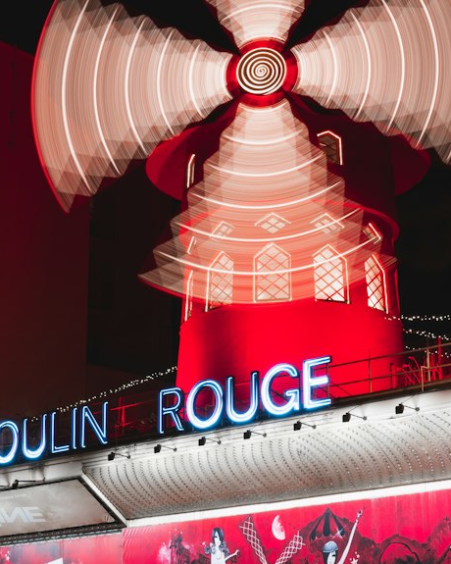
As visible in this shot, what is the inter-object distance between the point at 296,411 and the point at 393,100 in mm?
5697

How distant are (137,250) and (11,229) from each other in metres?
4.66

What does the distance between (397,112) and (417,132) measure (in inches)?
19.0

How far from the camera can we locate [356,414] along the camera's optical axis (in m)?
19.0

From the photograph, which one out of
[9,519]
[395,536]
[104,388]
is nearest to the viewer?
[395,536]

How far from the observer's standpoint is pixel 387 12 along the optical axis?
22016mm

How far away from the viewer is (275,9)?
75.4 feet

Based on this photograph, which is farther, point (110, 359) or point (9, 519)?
point (110, 359)

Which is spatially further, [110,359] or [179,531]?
[110,359]

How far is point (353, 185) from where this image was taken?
21977 mm

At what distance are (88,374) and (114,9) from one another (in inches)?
396

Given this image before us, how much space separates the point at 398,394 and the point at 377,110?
574cm

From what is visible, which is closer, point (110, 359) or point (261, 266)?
point (261, 266)

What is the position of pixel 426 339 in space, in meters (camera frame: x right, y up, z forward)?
(3.85, -1.11, 25.09)

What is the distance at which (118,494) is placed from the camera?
2308 centimetres

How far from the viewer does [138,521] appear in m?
23.4

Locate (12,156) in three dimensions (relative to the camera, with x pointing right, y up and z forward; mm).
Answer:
(-4750, 2796, 29524)

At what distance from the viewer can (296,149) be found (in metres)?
22.4

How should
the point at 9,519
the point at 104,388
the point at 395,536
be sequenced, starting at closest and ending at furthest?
the point at 395,536
the point at 9,519
the point at 104,388

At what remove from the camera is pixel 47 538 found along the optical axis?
2490 centimetres

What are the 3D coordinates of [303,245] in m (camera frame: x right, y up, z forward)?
(1.31, 0.61, 22.14)

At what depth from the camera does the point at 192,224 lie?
2294 centimetres

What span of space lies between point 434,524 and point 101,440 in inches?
248
